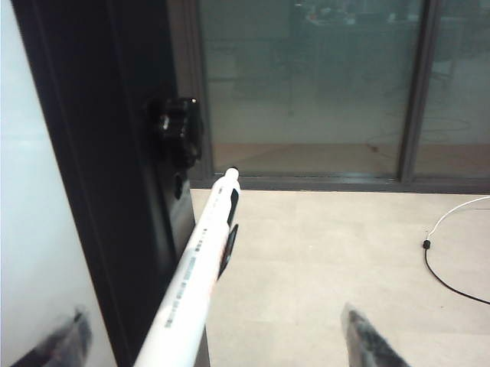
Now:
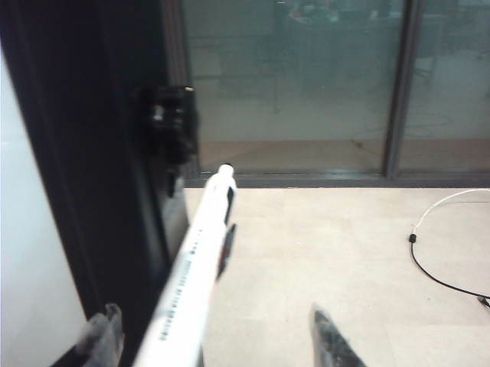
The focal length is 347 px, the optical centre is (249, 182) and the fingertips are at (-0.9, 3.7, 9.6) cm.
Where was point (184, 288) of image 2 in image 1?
[188, 281]
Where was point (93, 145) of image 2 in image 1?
[107, 150]
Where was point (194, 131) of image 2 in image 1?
[200, 137]
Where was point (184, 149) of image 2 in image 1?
[189, 155]
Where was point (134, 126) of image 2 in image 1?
[144, 134]
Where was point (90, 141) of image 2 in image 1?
[106, 147]
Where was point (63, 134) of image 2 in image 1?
[81, 140]
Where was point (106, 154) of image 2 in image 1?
[119, 159]
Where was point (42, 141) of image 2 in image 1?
[63, 144]
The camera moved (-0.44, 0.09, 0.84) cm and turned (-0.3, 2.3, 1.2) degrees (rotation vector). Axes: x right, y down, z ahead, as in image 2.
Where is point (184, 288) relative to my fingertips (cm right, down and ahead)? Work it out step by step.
In image 1: (188, 281)
Lens distortion: small
With the camera's turn undone = (188, 281) rotated by (0.3, -2.3, -1.2) degrees = (176, 281)
Shift in x = 176 - 184 = -8 px, too small to triangulate
Estimated depth ≈ 10.0 cm
Right of the camera = (x - centre x) × depth / focal length = (184 - 249) × 10.0 / 347 = -1.9 cm
Down from the camera = (y - centre y) × depth / focal length = (288 - 182) × 10.0 / 347 = 3.1 cm
From the fingertips = (right, down, depth) - fingertips = (-1.9, 3.1, 10.0) - (-0.9, 3.7, 9.6) = (-1.0, -0.6, 0.4) cm
Between the fingers? maybe
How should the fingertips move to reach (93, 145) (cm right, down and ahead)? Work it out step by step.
In image 1: (107, 150)
Lens distortion: small
With the camera's turn undone = (107, 150) rotated by (0.3, -2.3, -1.2) degrees = (90, 151)
Shift in y = 151 - 145 = 6 px, too small to triangulate
Estimated depth ≈ 8.5 cm
Right of the camera = (x - centre x) × depth / focal length = (93 - 249) × 8.5 / 347 = -3.8 cm
Down from the camera = (y - centre y) × depth / focal length = (145 - 182) × 8.5 / 347 = -0.9 cm
From the fingertips = (right, down, depth) - fingertips = (-3.8, -0.9, 8.5) - (-0.9, 3.7, 9.6) = (-2.9, -4.6, -1.1) cm
Between the fingers? no
